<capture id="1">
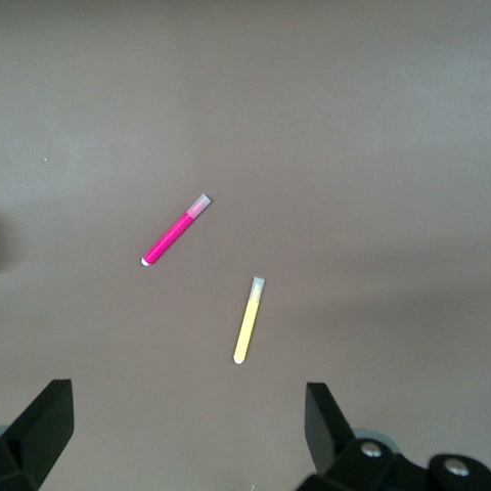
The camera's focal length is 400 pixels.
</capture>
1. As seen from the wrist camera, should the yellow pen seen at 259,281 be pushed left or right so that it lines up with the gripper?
Left
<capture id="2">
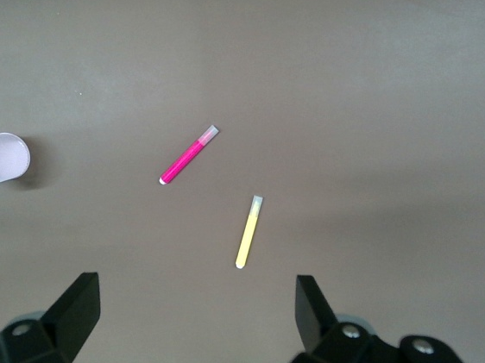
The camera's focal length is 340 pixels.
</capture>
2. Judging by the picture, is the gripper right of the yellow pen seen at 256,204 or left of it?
Left
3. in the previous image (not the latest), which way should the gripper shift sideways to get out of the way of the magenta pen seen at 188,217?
Right
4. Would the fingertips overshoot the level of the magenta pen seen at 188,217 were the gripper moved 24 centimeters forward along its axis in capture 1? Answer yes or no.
No
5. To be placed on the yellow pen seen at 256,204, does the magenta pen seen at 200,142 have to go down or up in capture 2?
Down
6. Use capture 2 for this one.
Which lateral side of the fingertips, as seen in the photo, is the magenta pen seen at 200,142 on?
Left
